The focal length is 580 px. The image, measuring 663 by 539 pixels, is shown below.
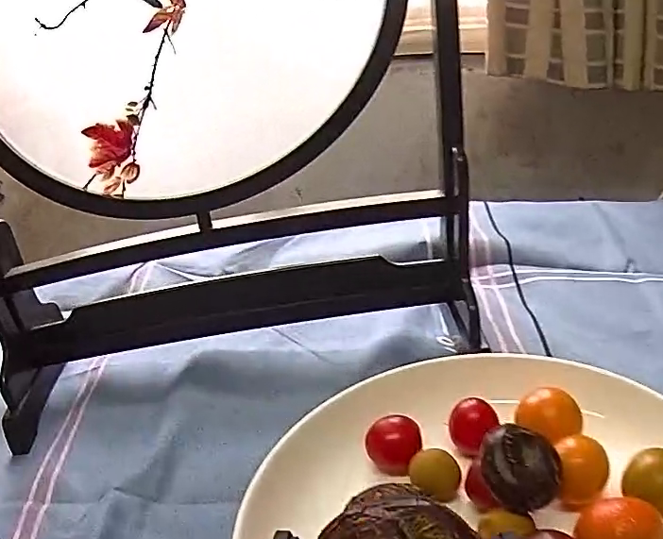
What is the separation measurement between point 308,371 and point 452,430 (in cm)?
13.6

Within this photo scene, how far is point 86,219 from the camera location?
44.72 inches

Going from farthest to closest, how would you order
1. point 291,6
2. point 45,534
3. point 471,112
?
point 471,112 → point 291,6 → point 45,534

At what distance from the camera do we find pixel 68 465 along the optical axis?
1.129ft

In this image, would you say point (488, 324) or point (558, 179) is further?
point (558, 179)

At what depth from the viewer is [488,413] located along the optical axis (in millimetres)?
296

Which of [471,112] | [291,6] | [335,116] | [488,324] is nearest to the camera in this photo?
[291,6]

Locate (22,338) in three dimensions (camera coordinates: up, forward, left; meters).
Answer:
(-0.041, 0.412, 0.245)

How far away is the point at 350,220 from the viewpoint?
39.1 cm

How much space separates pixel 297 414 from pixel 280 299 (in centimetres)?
8.9

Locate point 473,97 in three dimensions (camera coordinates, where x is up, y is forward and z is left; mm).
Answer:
(328, 1028, -251)

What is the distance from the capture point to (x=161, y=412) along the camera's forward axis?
0.38m

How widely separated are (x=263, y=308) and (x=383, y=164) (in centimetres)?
72.5

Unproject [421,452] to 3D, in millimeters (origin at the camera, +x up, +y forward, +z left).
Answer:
(-92, 280, -45)

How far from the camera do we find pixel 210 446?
1.134 ft

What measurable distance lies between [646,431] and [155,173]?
34.2 cm

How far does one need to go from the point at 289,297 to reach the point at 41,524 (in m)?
0.23

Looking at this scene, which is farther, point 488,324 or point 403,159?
point 403,159

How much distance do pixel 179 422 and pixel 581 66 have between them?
0.78 m

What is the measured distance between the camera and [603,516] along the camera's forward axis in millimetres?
208

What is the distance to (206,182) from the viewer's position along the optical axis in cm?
38.0

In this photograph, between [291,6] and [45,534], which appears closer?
[45,534]

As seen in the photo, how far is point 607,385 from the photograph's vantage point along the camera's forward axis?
0.30 metres
